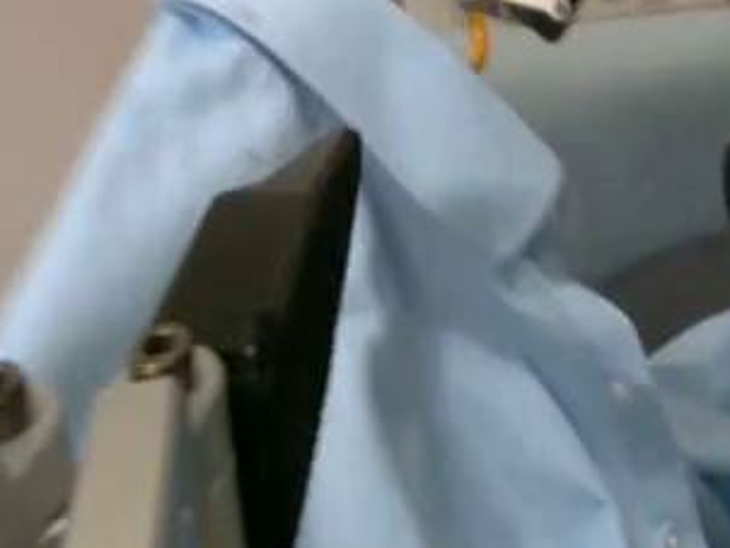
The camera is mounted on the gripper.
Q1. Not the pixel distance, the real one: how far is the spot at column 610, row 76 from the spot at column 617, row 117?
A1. 3.0 centimetres

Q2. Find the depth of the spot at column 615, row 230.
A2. 75.5 centimetres

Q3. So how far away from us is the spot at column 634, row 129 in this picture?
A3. 70.8 centimetres

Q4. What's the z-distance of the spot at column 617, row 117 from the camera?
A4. 71.1 centimetres

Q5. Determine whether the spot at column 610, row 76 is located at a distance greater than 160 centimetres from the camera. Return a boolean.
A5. false

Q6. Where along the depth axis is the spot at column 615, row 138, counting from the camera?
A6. 72.0 centimetres

